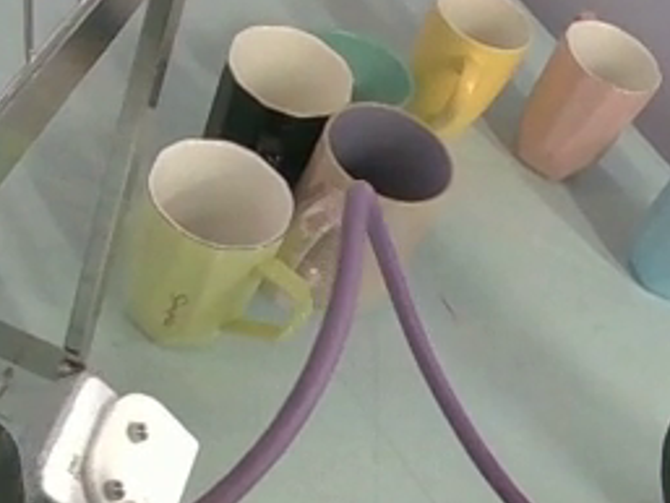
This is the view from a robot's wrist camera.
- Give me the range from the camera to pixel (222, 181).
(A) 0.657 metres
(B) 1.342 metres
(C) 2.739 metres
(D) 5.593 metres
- A
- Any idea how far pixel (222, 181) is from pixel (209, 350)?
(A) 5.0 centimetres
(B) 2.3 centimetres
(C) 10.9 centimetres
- C
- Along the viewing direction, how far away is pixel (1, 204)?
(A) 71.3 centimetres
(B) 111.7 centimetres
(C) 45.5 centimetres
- A
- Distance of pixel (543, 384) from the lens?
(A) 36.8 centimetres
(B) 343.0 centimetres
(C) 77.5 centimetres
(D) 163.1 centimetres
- C
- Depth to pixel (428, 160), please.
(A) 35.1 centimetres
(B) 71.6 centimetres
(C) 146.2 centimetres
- B
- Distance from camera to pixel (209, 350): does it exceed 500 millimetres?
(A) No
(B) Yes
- B
